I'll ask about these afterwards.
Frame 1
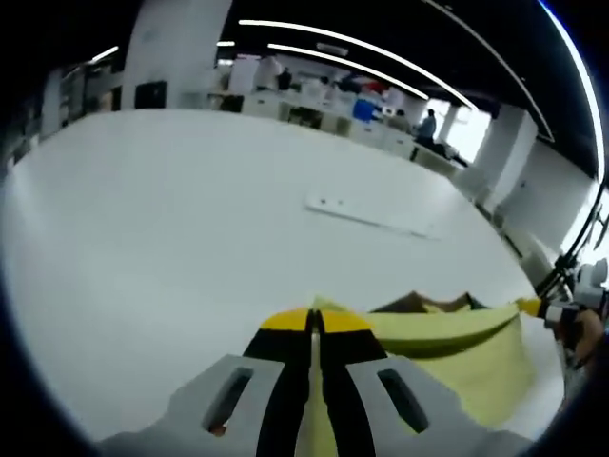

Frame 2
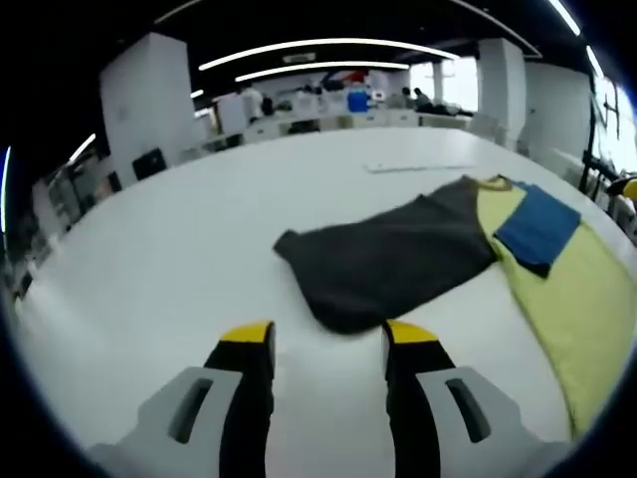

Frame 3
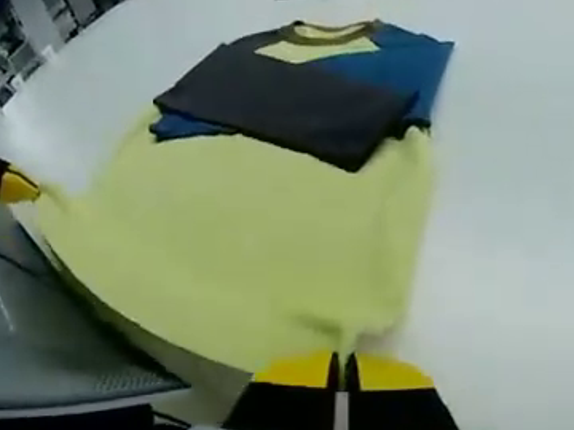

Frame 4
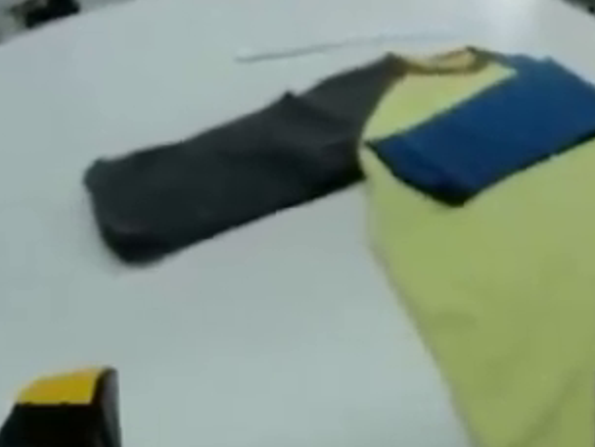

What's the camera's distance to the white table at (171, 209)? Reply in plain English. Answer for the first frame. Somewhere near 22.0cm.
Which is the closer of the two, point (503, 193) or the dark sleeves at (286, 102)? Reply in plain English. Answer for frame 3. That's point (503, 193).
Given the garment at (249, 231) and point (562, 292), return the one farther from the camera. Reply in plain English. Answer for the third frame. It would be the garment at (249, 231).
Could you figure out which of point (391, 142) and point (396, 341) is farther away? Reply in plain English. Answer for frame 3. point (391, 142)
